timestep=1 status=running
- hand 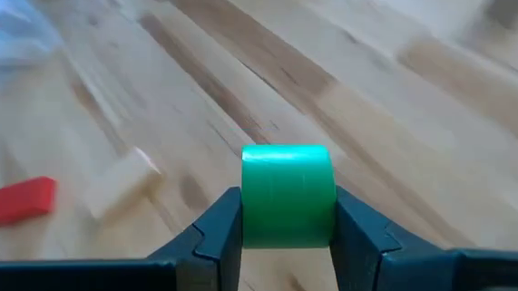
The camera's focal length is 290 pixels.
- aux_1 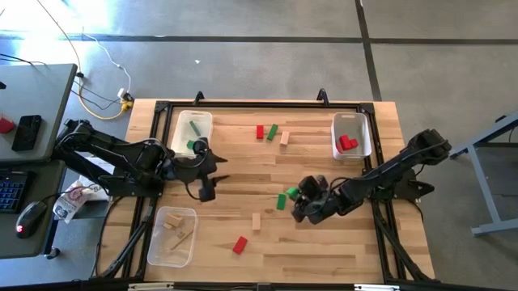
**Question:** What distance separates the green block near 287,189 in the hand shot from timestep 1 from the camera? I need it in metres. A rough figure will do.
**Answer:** Depth: 0.09 meters.

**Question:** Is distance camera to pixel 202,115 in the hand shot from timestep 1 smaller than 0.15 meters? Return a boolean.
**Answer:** False

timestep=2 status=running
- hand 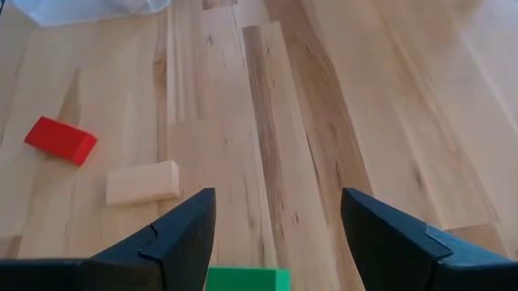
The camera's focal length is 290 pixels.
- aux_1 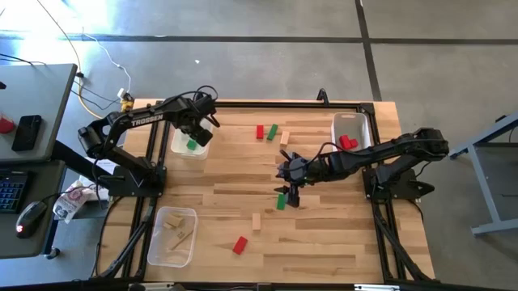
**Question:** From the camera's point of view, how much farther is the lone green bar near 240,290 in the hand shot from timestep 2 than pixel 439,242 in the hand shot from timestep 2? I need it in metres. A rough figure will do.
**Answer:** Roughly 0.15 meters.

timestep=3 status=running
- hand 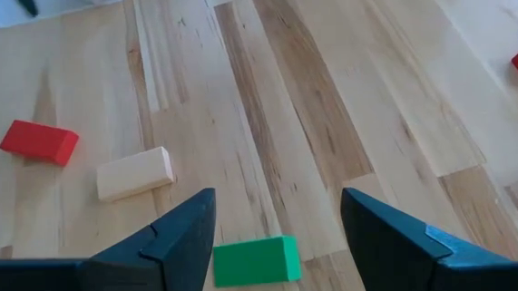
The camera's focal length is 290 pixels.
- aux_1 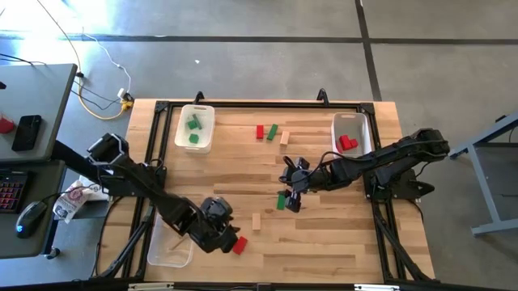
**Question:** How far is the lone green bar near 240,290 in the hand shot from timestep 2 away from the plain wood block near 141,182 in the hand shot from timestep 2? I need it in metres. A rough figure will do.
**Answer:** 0.12 meters or so.

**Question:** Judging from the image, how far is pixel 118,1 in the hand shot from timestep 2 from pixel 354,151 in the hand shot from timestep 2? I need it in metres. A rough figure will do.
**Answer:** 0.31 meters

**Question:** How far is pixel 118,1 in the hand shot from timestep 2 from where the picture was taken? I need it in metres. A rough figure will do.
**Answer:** Maybe 0.34 meters.

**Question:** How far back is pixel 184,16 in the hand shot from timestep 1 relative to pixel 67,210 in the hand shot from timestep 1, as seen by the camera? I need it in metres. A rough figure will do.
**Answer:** I'd say 0.07 meters.

